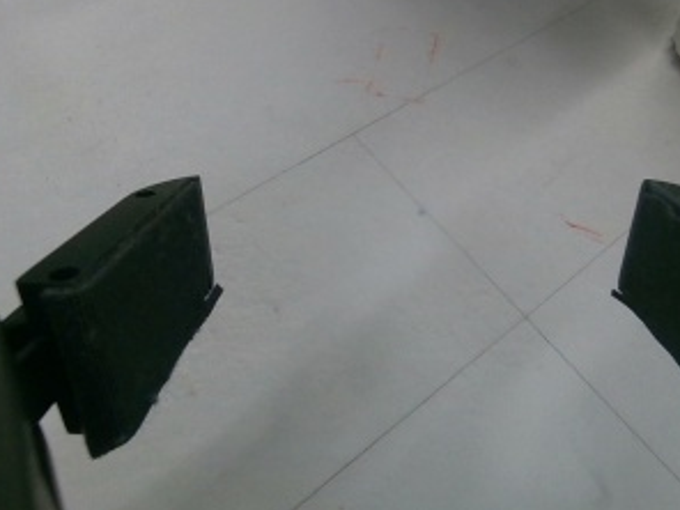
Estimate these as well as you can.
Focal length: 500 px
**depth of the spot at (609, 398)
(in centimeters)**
approximately 14.1cm

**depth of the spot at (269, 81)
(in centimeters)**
approximately 20.5cm

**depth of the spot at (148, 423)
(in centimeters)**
approximately 14.2cm

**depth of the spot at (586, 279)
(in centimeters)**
approximately 15.9cm

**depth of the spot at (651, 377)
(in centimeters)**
approximately 14.3cm

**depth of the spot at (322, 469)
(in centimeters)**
approximately 13.5cm

